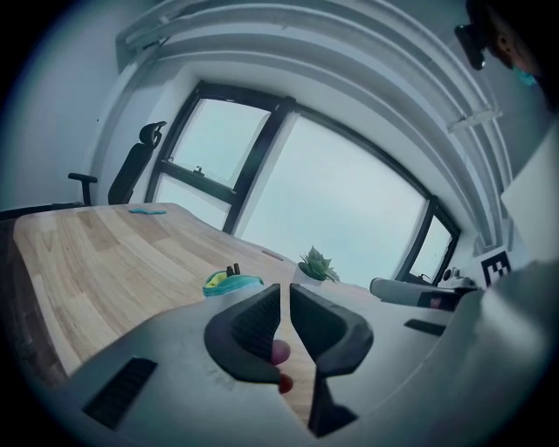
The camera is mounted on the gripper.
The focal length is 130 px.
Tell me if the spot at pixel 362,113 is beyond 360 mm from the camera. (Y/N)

Y

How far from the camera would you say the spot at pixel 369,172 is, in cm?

94.4

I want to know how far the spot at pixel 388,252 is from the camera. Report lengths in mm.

1032

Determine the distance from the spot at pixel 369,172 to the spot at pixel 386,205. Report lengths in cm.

33.2

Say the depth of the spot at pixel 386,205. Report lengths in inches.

38.5

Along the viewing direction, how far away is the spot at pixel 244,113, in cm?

86.2

